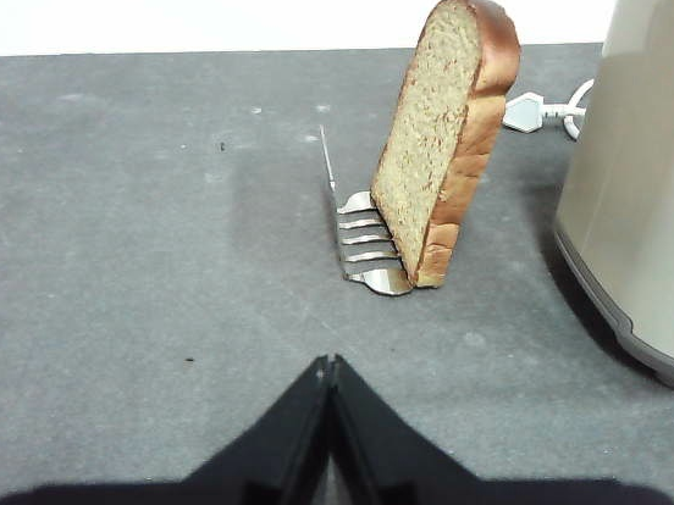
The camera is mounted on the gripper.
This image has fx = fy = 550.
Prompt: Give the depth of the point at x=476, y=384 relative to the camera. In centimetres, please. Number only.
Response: 26.1

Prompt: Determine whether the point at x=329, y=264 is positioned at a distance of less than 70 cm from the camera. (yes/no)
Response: yes

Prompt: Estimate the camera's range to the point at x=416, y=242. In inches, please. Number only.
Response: 12.2

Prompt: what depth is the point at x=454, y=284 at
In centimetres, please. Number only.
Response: 32.3

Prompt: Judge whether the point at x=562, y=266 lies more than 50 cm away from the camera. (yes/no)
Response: no

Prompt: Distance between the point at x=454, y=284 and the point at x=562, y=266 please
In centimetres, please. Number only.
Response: 7.0

